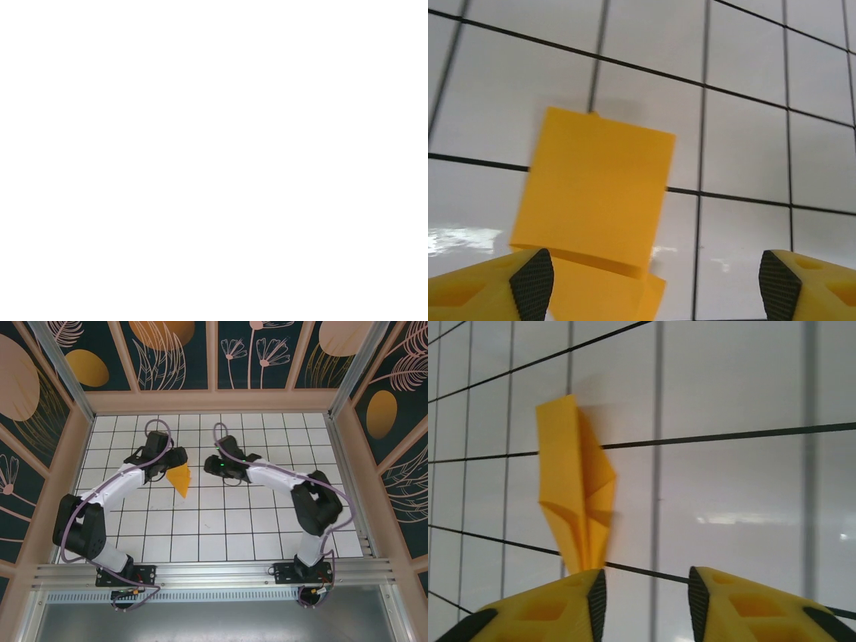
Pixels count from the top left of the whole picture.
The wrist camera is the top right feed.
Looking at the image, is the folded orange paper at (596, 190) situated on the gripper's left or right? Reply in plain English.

The side of the gripper that the folded orange paper at (596, 190) is on is the left.

